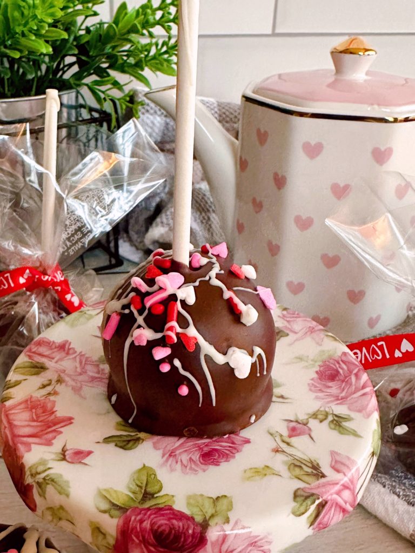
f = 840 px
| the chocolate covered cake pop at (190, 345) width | 4.6cm |
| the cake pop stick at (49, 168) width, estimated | 0.4cm |
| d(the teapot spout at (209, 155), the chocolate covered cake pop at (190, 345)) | 13.4cm |
